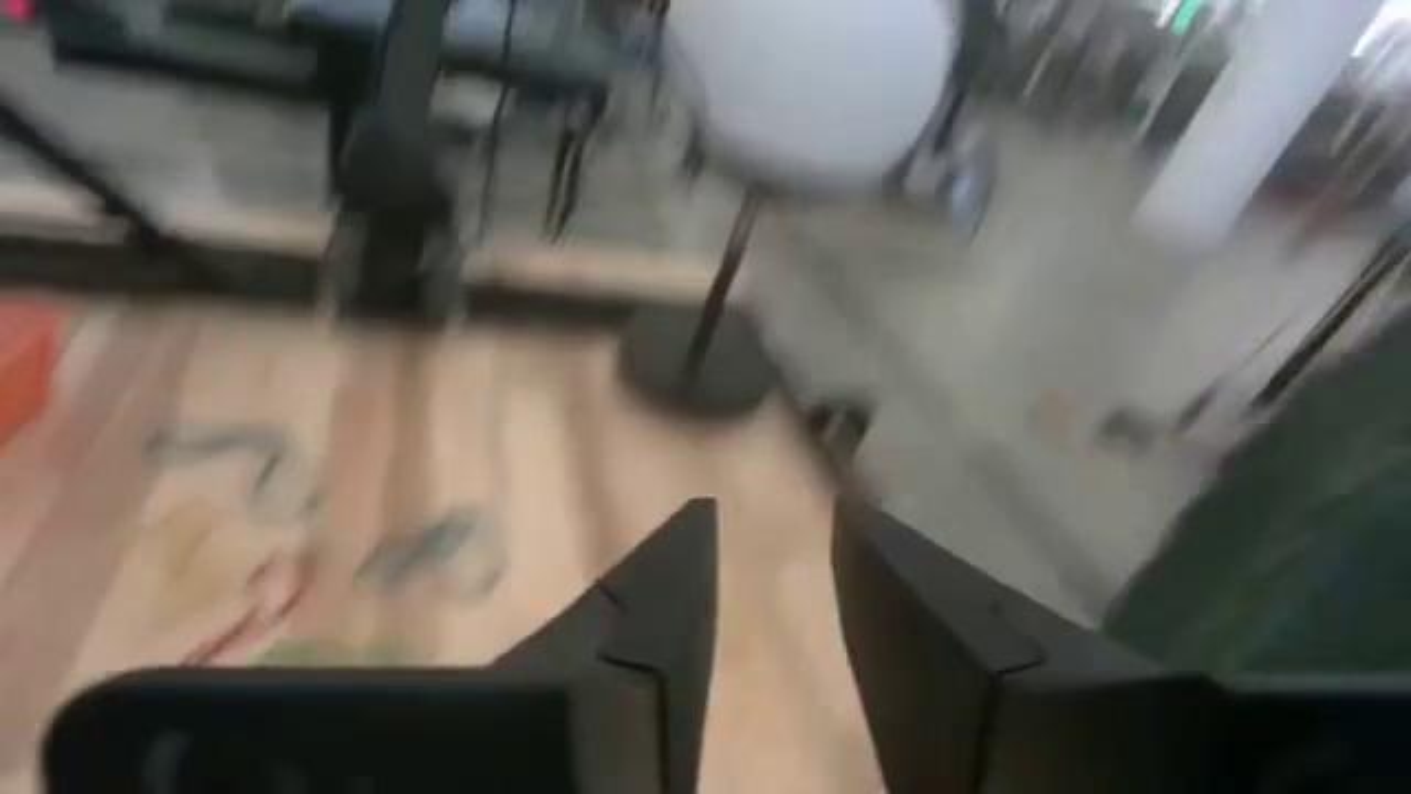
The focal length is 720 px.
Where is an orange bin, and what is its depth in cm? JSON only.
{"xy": [31, 320], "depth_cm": 46.0}
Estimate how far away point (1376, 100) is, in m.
2.627
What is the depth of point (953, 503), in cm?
216.0
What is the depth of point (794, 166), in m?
0.481
